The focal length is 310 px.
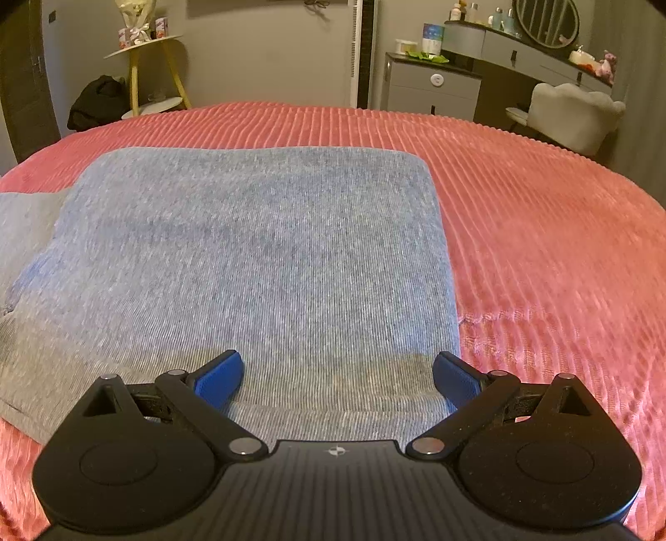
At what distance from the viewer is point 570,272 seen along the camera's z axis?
9.36 inches

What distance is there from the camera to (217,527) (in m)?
0.036

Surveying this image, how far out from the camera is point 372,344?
17.4 centimetres

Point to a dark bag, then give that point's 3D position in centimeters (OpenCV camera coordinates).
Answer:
(100,102), at (-133.2, -102.5, 114.0)

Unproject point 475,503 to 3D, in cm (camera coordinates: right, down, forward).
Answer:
(2.4, 3.8, 4.1)

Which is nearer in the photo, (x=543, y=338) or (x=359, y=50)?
(x=543, y=338)

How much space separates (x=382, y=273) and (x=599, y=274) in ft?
0.805

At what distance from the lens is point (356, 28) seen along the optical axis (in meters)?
1.090

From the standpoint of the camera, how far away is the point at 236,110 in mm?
506

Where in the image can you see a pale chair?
(574, 117)

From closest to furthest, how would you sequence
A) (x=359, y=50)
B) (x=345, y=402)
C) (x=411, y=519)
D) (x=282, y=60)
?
1. (x=411, y=519)
2. (x=345, y=402)
3. (x=359, y=50)
4. (x=282, y=60)

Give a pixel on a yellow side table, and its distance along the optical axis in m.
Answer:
[134,82], 1.087 m

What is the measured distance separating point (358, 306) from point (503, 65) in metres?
1.472

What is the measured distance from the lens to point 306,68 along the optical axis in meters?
1.462

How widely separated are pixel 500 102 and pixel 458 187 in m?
1.323

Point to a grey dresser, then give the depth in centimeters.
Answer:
(432, 85), 112.4 centimeters

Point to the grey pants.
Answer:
[258, 266]

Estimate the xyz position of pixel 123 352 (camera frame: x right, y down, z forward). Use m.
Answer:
(-0.137, 0.043, 0.163)

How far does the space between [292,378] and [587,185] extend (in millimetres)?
549

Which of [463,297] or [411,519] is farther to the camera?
[463,297]

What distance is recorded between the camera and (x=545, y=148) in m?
0.473

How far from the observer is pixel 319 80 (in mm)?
1513

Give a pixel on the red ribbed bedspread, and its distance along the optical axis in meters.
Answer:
[540, 233], 0.275 meters
